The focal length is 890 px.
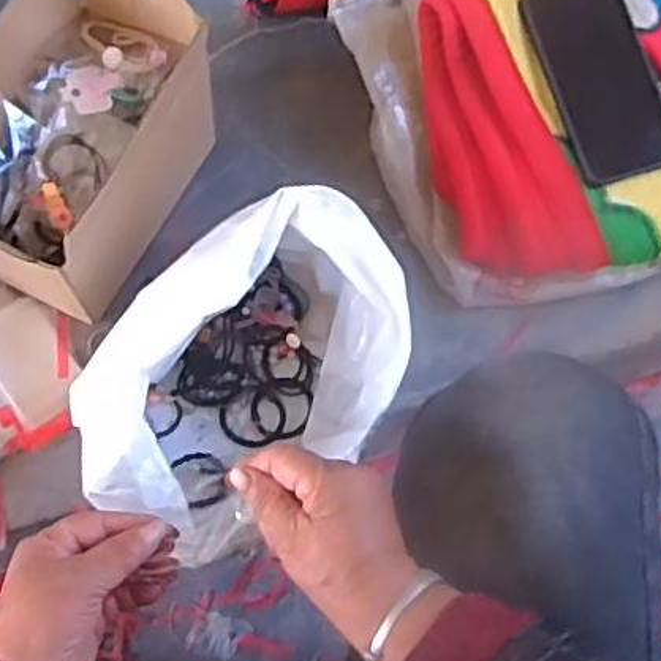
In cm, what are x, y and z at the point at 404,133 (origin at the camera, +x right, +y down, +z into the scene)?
(5.8, -16.0, 75.1)

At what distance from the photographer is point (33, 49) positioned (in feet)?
2.085

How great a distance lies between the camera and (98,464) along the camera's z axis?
23.89 inches

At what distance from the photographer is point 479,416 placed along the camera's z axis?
0.524 metres

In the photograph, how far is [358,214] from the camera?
643 mm

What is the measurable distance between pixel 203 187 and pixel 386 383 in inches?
10.32

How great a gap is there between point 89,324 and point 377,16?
0.350 meters

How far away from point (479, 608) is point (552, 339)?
363 millimetres

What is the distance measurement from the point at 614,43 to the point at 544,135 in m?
0.096

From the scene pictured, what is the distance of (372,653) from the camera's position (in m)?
0.442

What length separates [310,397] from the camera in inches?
28.40

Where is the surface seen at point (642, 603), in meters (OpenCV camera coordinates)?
(0.168, 0.148, 0.492)

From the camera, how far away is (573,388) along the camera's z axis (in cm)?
52.2

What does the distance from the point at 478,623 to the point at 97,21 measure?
517mm

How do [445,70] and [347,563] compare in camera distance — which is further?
[445,70]

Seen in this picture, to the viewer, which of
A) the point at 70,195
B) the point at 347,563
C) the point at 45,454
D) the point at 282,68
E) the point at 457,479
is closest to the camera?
the point at 347,563

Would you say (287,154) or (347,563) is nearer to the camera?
(347,563)

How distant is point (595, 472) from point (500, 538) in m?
0.064

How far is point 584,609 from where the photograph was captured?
1.560ft

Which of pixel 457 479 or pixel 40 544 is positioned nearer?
pixel 40 544

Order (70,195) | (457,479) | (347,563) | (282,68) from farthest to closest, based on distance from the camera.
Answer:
(282,68), (70,195), (457,479), (347,563)

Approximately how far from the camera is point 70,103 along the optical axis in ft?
2.113

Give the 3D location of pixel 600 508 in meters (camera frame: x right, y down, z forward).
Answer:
(0.145, 0.097, 0.494)
